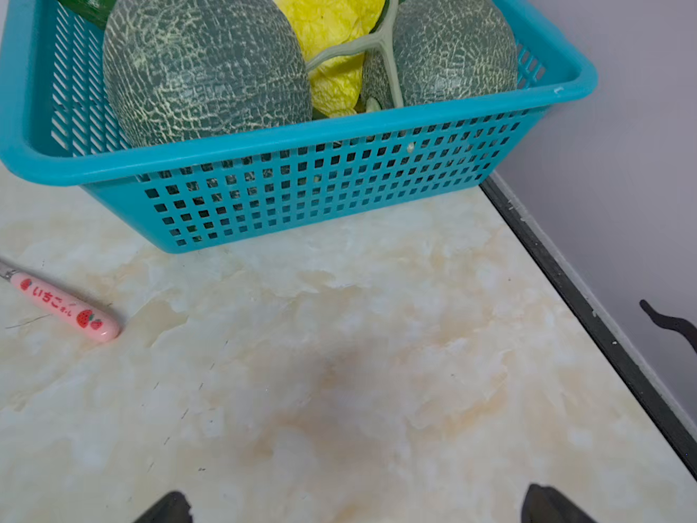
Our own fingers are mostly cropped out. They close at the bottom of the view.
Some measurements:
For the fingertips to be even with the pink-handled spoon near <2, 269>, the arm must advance 17 cm.
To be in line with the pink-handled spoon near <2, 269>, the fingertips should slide 25 cm left.
